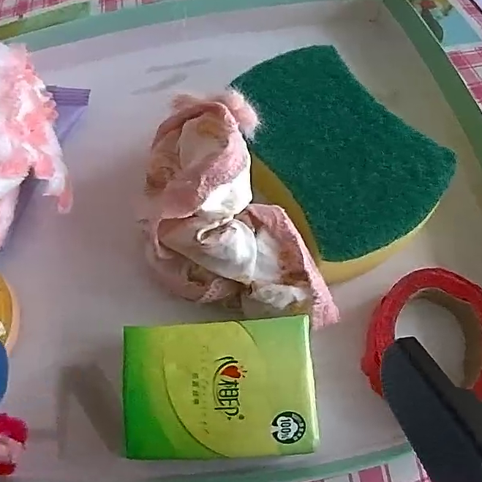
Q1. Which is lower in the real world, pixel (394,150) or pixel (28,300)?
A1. Pixel (28,300).

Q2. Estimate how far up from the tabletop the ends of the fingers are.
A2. ~4.3 cm.

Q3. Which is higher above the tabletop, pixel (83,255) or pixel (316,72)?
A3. Pixel (316,72).

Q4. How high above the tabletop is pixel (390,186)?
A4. ~3.3 cm.

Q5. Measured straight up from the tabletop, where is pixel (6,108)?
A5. ~7.1 cm.

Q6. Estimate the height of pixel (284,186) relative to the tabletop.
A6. ~3.1 cm.

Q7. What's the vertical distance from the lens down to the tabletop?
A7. ~17.3 cm.

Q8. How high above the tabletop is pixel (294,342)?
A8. ~2.7 cm.

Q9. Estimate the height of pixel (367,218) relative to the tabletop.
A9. ~3.2 cm.

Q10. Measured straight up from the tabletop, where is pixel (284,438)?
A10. ~2.5 cm.

